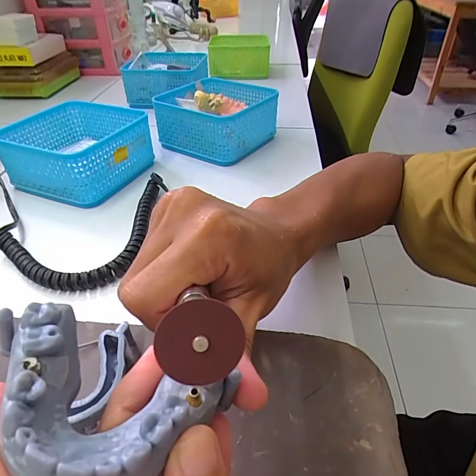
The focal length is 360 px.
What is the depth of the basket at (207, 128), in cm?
49.8
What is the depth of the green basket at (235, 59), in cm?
77.9
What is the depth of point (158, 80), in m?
0.623
